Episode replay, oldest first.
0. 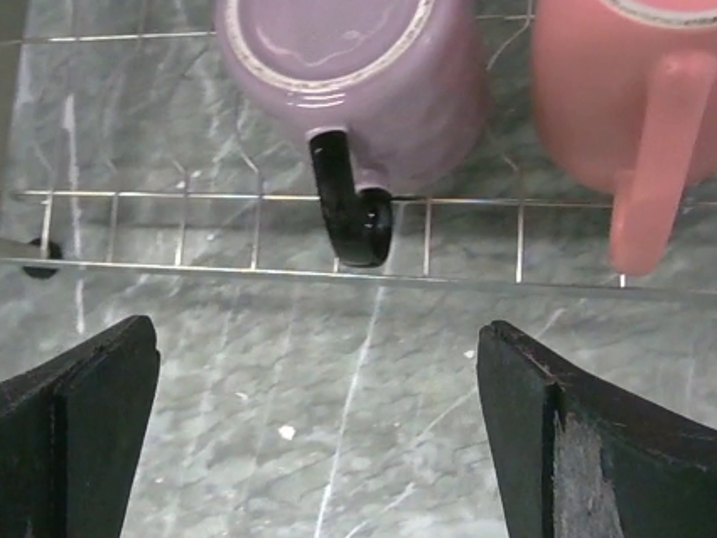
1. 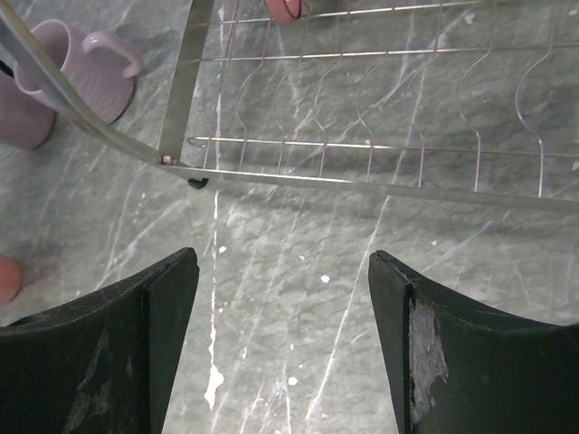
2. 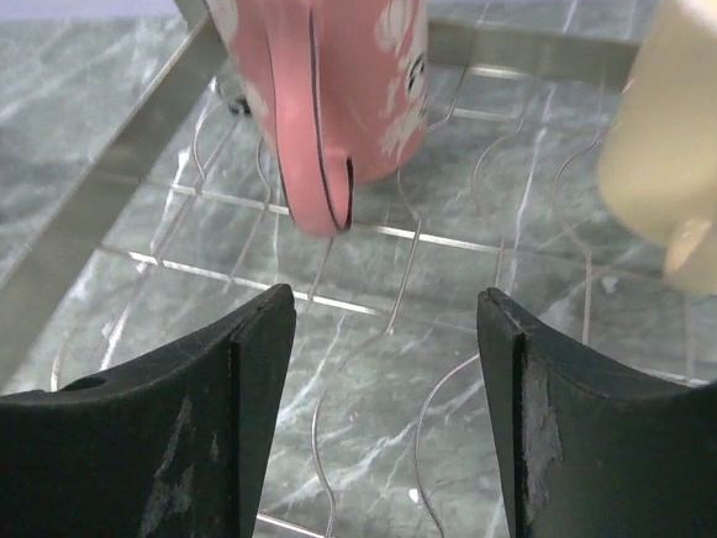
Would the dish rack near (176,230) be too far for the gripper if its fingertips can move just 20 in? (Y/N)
N
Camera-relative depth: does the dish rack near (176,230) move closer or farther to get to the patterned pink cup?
closer
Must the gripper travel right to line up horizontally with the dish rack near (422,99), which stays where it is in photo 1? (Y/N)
Y
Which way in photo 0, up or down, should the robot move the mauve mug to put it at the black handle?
down
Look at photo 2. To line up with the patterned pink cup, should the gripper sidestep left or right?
left
